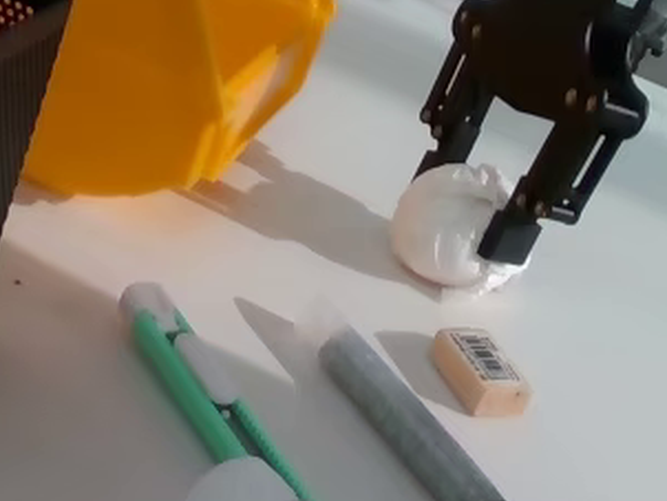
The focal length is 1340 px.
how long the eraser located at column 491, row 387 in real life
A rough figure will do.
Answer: approx. 4 centimeters
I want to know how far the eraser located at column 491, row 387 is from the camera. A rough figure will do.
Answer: approx. 44 centimeters
